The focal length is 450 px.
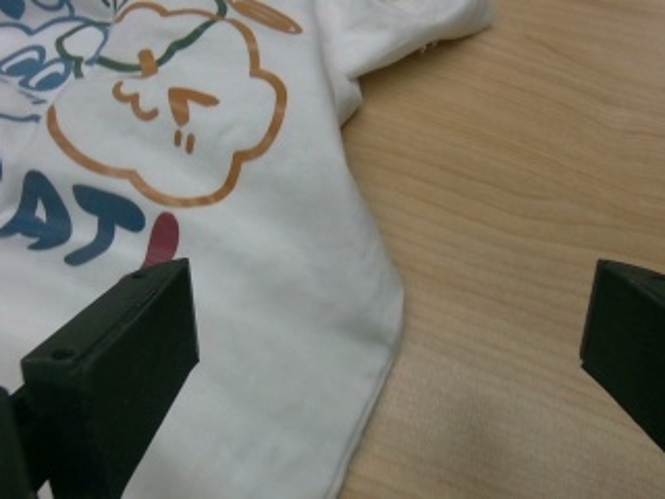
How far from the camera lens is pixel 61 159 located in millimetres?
183

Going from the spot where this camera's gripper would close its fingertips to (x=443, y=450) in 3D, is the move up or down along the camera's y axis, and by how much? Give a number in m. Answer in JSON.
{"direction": "down", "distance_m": 0.054}

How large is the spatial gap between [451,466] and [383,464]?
0.80 inches

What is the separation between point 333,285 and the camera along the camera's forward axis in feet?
0.53

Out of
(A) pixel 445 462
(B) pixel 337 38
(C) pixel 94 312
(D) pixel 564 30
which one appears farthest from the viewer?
(D) pixel 564 30

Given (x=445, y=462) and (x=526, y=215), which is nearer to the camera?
(x=445, y=462)

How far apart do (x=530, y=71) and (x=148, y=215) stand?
18.3 cm

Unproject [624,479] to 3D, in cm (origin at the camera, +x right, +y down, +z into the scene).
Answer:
(8.5, 6.7, 12.7)

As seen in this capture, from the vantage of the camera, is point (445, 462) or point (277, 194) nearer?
point (445, 462)

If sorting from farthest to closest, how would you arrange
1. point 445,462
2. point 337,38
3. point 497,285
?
point 337,38 → point 497,285 → point 445,462

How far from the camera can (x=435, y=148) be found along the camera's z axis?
7.53 inches

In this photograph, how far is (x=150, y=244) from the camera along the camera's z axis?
0.17m

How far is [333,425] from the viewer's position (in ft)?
0.46

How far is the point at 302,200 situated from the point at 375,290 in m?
0.04

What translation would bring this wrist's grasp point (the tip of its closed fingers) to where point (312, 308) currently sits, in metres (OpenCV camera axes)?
(-0.020, 0.014, 0.047)

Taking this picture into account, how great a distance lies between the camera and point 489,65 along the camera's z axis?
21.5 cm

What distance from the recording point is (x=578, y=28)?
8.85 inches

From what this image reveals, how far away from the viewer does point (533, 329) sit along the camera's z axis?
15.0 centimetres

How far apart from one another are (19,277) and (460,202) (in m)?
0.17

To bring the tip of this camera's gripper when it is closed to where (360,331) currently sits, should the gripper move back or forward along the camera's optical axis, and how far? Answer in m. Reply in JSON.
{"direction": "forward", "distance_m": 0.041}

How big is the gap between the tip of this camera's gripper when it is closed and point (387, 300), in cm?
4.7

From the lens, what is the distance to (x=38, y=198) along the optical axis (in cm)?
18.3

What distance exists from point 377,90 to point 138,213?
0.388 feet

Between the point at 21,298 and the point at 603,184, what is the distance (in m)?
0.23

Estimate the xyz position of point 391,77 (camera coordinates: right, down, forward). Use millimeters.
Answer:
(28, -82, 214)

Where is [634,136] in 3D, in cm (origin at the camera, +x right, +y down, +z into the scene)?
(13.0, -4.9, 18.9)

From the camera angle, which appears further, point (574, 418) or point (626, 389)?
point (574, 418)
